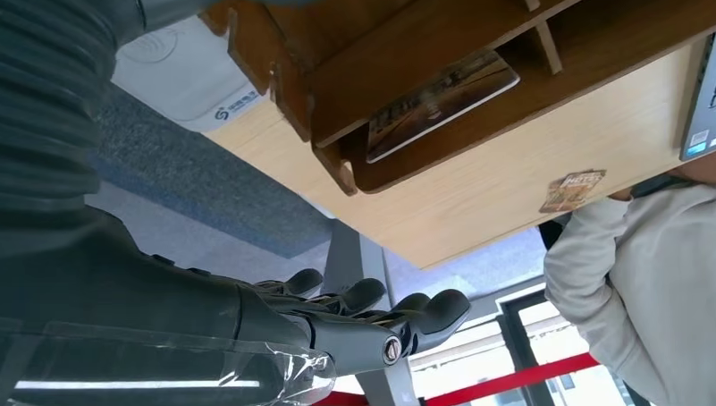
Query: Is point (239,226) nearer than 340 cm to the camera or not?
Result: yes
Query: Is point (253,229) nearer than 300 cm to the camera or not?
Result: yes
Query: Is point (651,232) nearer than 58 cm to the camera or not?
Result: no
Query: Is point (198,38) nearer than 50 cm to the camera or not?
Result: yes
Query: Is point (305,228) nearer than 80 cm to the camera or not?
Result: no
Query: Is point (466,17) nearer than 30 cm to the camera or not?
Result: yes
